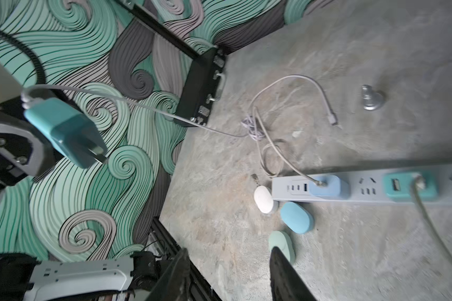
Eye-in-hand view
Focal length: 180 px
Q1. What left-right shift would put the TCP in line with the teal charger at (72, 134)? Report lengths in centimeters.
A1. For the teal charger at (72, 134): 12.6 cm left.

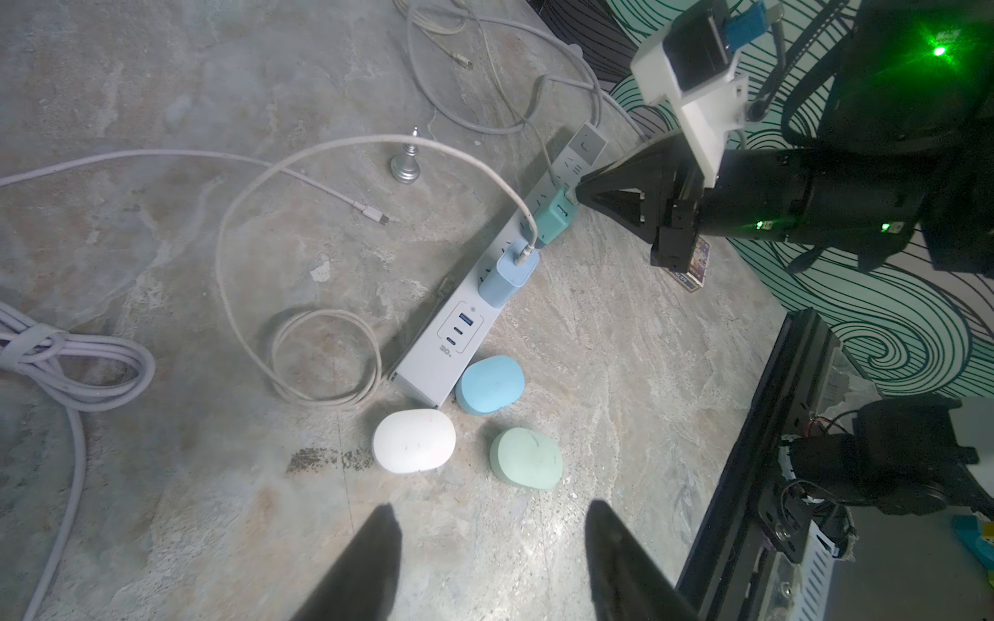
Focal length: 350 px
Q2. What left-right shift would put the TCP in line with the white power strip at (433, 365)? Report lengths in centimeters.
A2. For the white power strip at (433, 365): 4.4 cm left.

